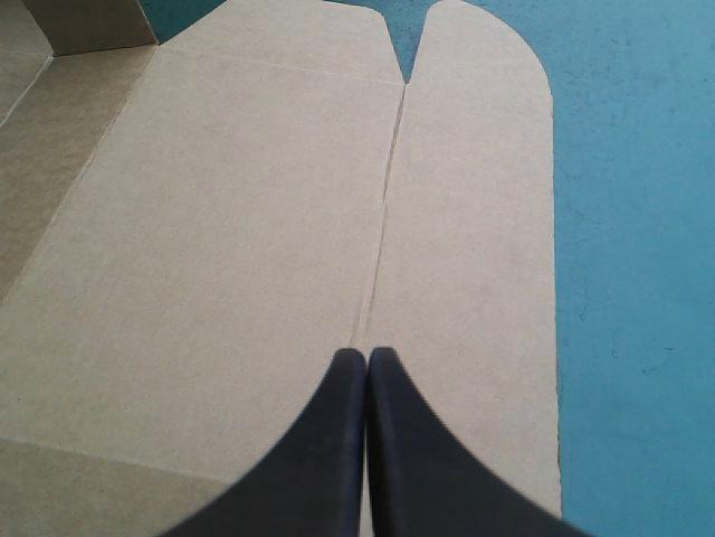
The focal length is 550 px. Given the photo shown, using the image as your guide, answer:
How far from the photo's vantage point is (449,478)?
0.236ft

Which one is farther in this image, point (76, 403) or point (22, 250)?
point (22, 250)

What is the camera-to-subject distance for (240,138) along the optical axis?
36.5 cm

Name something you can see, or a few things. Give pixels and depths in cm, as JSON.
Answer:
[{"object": "lid", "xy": [247, 213], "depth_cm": 33.0}]

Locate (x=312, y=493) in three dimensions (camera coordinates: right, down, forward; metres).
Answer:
(-0.005, 0.031, 0.068)

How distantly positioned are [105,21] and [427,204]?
26.4 cm

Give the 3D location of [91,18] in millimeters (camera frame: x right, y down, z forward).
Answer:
(-186, -157, 390)

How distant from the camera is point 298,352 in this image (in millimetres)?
281

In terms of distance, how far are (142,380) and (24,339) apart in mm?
69

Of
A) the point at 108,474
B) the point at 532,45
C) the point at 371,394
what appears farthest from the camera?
the point at 532,45

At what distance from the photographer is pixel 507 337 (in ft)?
0.93

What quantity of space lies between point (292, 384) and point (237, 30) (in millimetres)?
289

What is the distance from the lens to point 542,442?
256 mm

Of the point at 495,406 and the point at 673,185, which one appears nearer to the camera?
the point at 495,406

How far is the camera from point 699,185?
13.28 inches

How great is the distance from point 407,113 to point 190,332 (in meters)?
0.20

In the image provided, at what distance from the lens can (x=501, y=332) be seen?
286 mm

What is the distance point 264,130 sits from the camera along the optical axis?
0.37 m
